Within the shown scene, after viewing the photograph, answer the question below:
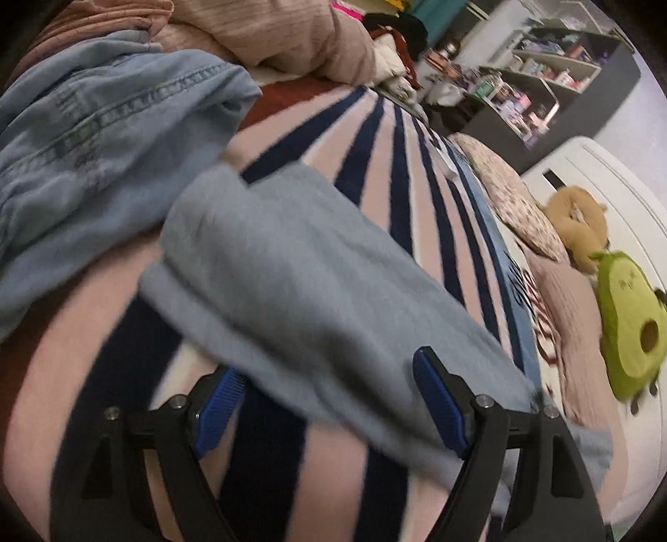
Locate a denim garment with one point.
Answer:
(91,158)

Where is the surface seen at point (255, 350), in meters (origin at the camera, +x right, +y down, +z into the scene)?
(-0.034, 0.031, 0.108)

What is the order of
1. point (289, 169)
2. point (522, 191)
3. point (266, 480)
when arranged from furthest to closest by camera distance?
point (522, 191) > point (289, 169) > point (266, 480)

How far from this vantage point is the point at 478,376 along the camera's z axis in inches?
6.77

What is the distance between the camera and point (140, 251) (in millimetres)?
104

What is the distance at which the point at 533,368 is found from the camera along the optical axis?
0.25 metres

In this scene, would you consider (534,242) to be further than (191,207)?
Yes

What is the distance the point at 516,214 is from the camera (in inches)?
20.51

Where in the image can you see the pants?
(300, 267)

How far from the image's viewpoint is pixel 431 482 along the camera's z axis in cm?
11.1

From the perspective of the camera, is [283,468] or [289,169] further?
[289,169]

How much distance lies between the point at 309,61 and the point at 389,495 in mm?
632

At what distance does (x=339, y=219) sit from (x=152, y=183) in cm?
13.2

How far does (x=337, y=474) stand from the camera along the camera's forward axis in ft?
0.31

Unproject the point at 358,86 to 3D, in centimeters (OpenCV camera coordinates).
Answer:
(8.0, -58.6, 60.4)

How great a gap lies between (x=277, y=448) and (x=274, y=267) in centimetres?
7.8

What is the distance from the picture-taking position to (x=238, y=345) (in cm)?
10.6

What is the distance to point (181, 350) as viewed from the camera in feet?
0.31

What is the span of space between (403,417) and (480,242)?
13.60 inches
